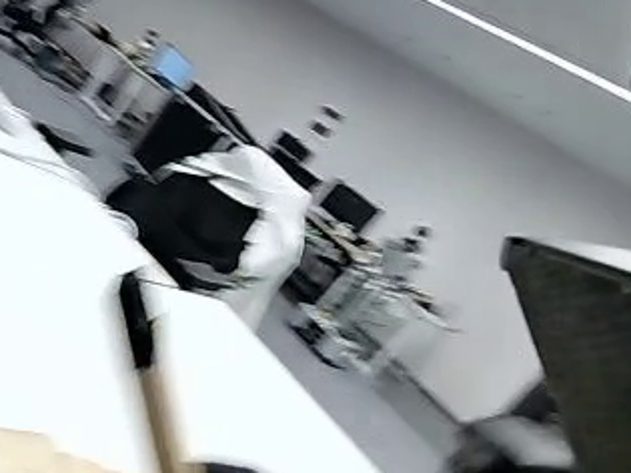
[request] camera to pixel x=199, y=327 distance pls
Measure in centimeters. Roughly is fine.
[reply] 74
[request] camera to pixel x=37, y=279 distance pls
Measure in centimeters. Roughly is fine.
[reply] 53
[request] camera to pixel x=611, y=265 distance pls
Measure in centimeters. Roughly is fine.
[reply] 8
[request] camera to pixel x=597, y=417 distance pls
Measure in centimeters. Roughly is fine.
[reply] 8
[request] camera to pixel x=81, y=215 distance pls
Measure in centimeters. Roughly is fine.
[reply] 78
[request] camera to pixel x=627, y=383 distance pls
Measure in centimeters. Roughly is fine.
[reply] 7
